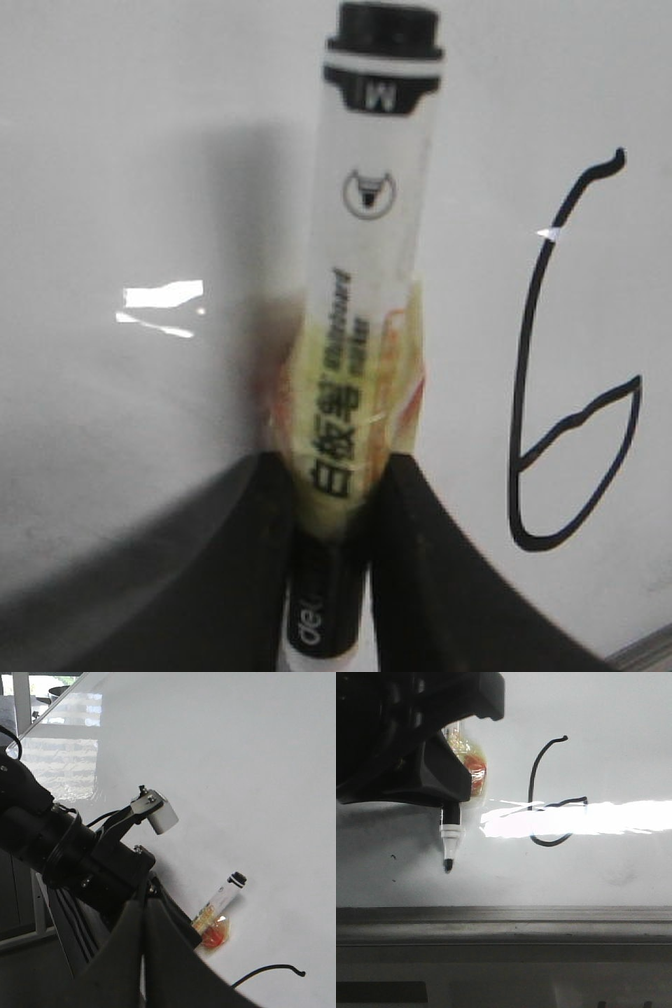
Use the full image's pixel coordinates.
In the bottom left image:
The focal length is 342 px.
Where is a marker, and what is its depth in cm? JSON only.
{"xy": [223, 899], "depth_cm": 33.7}
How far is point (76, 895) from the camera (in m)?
0.297
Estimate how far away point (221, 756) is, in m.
0.451
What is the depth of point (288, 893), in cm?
32.6
